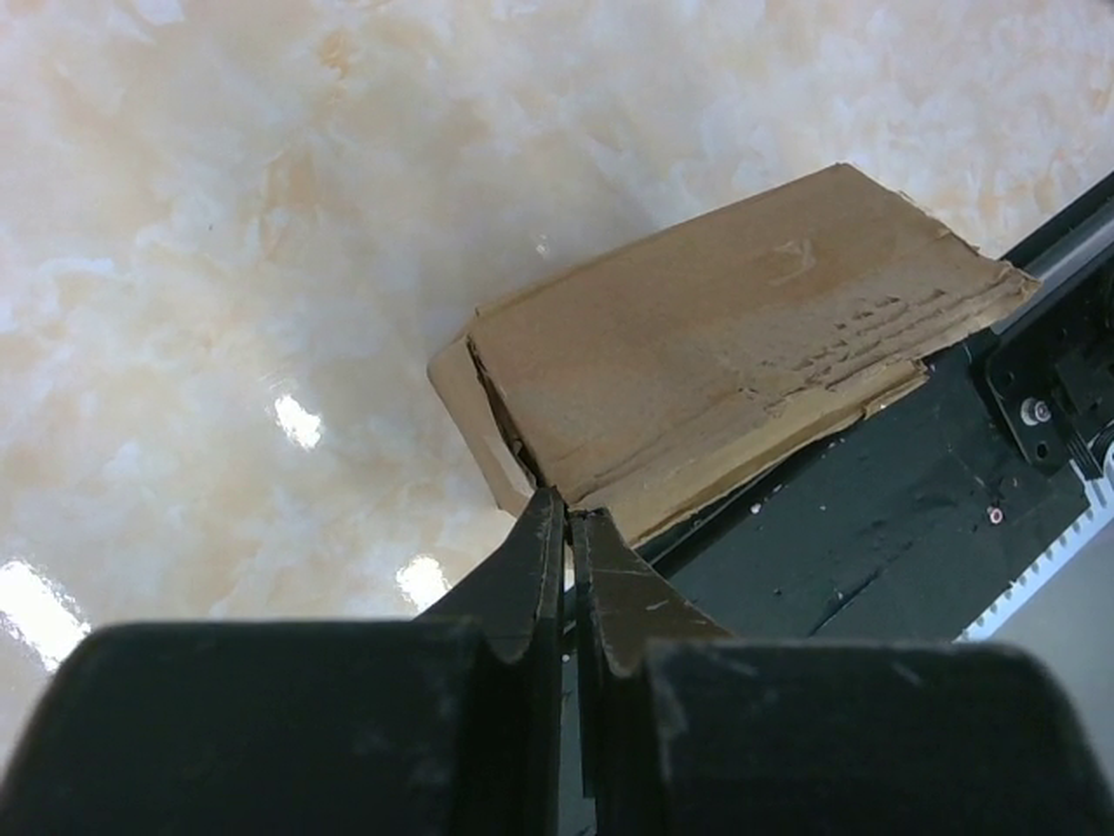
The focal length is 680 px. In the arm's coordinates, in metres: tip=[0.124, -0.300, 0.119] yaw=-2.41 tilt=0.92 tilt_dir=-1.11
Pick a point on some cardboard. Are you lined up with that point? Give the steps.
Cardboard: at (658, 373)
Where the gripper would land if lowered vertically: (478, 473)
Error right in the image ≈ 0.019 m
Error up in the image ≈ 0.029 m
Image right, in the arm's axes = (cos(yaw), sin(yaw)) = (cos(-2.41), sin(-2.41)) = (-0.744, -0.668)
Image up, in the arm's axes = (-sin(yaw), cos(yaw)) = (0.668, -0.744)
Move = error right × image right + error up × image up = 0.019 × (-0.744, -0.668) + 0.029 × (0.668, -0.744) = (0.005, -0.034) m
Target = tip + move = (0.124, -0.300) + (0.005, -0.034) = (0.129, -0.334) m
Length of the move = √(0.005² + (-0.034)²) = 0.034 m
Lined up (within 0.02 m)? 0.034 ≥ 0.02, so no
